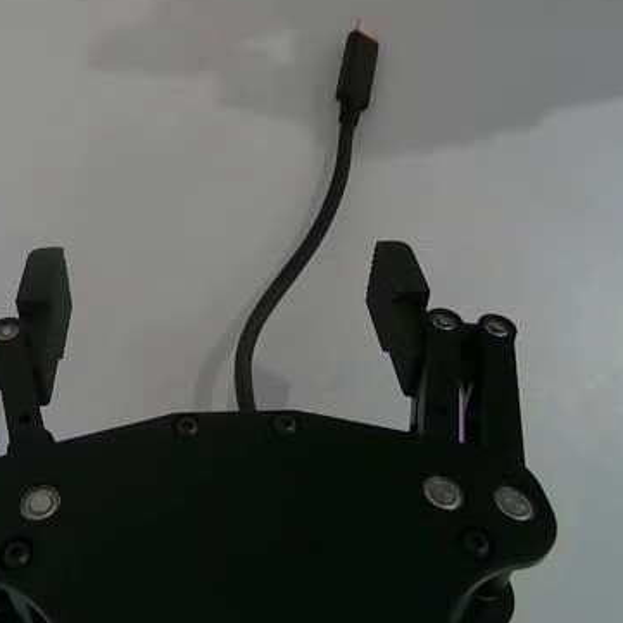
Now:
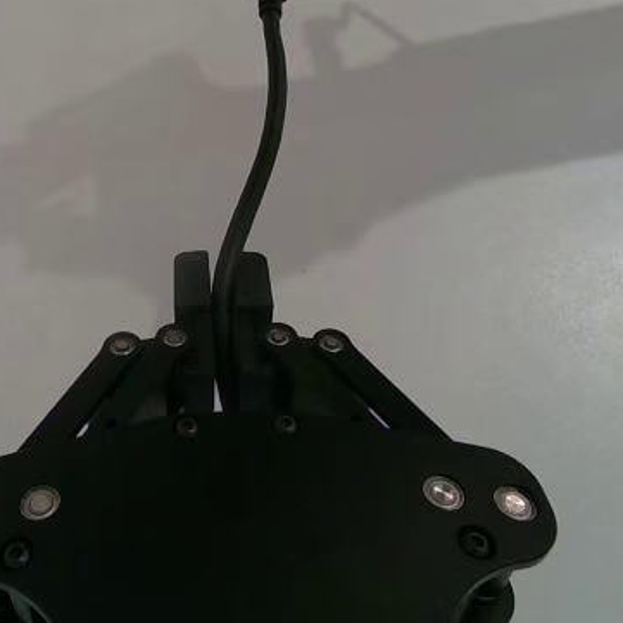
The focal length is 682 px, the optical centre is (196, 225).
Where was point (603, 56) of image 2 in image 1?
out of view
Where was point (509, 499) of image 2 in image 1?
on the gripper
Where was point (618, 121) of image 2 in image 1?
out of view
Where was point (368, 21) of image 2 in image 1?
out of view
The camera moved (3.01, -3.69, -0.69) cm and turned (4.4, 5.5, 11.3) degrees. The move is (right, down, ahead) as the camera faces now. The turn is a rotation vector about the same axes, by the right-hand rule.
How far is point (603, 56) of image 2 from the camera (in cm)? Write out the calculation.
In image 1: out of view, so can't triangulate
Depth by eye ≈ 28.2 cm
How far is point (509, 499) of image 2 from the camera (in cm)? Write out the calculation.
In image 1: it moves with the camera, so can't triangulate
Depth by eye ≈ 10.3 cm
